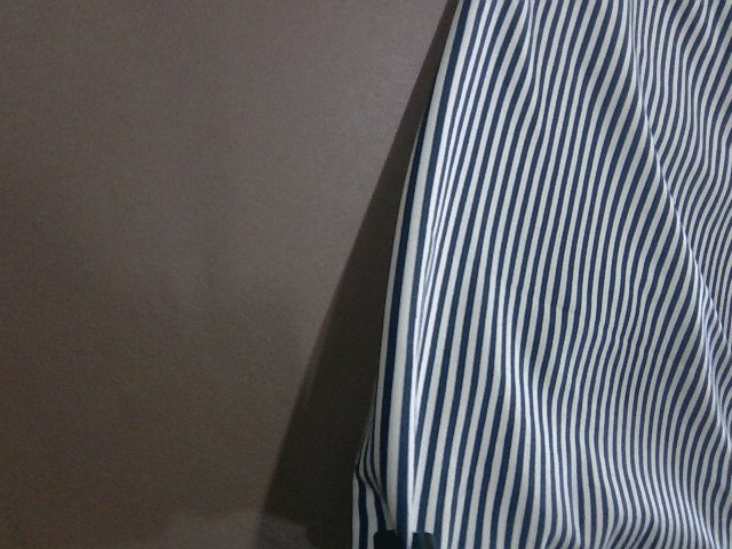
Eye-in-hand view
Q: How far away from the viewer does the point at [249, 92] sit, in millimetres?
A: Roughly 169 millimetres.
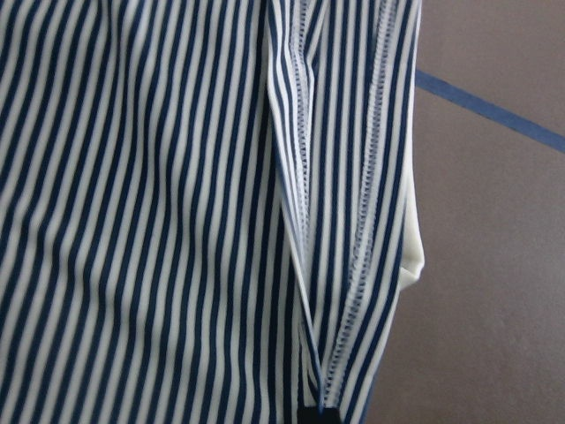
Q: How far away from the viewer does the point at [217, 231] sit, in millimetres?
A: Roughly 166 millimetres.
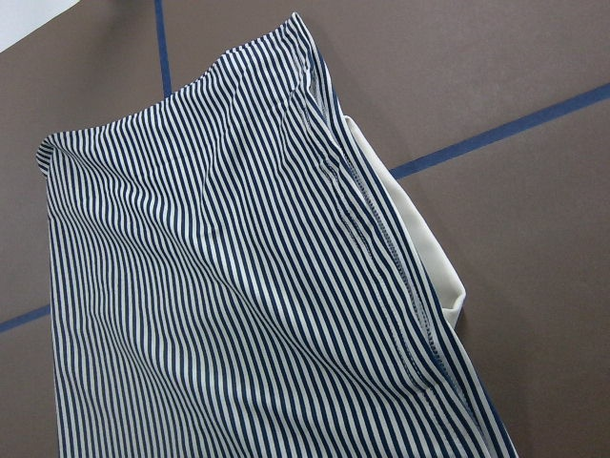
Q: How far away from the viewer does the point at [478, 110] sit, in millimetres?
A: Roughly 316 millimetres.
